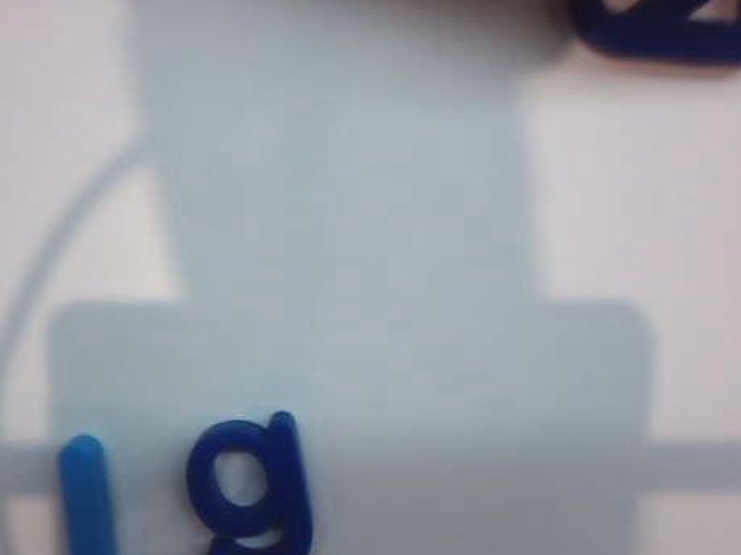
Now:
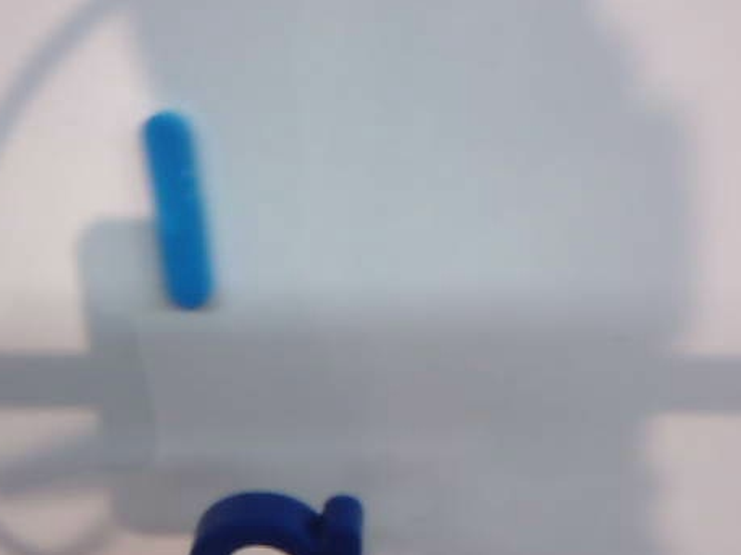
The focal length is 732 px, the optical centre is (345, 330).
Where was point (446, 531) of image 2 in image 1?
out of view
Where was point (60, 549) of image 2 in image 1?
out of view
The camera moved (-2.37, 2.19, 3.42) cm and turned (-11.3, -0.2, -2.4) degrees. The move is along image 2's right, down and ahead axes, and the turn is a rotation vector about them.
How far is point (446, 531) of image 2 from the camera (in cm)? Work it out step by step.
Match in image 1: out of view, so can't triangulate
Depth by eye ≈ 15.0 cm
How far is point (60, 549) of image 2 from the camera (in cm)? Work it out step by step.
Match in image 1: out of view, so can't triangulate
Depth by eye ≈ 15.1 cm
